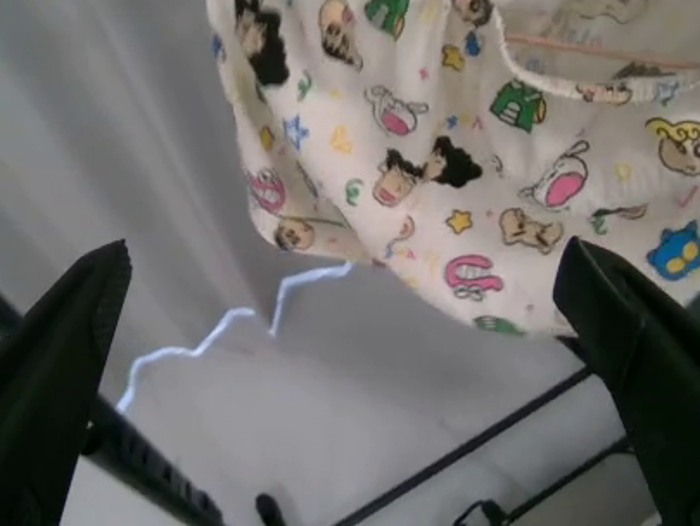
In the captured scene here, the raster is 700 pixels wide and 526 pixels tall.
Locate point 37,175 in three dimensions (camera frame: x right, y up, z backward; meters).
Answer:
(-0.510, 0.143, -0.881)

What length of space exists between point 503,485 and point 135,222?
0.830 metres

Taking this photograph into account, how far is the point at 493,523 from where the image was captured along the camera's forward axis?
1002mm

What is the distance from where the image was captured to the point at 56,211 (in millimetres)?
935

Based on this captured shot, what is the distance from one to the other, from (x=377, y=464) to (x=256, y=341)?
39.6 cm

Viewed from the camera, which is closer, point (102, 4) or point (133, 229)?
point (102, 4)

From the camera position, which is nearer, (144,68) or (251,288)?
(144,68)

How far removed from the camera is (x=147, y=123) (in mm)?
939

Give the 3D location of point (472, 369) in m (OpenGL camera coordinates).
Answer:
(0.251, -0.220, -1.192)

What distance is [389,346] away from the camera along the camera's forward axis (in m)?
1.250

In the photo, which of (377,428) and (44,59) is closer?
(44,59)

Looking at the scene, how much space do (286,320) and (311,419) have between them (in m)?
0.254

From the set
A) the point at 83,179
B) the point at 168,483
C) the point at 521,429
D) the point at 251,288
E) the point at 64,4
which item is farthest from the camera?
the point at 251,288

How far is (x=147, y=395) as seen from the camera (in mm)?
1241

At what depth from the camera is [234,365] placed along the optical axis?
126.6cm

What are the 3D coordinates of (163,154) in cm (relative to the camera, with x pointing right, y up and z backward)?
(-33.4, 19.3, -99.0)

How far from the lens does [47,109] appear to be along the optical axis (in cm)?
83.1

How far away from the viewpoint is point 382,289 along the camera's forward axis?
1.340m

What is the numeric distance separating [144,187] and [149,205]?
39 millimetres

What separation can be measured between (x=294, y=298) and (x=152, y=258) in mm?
376

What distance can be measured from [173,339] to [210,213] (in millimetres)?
336

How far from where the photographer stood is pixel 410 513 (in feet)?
3.386

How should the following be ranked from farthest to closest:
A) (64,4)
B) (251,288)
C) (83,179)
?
(251,288), (83,179), (64,4)
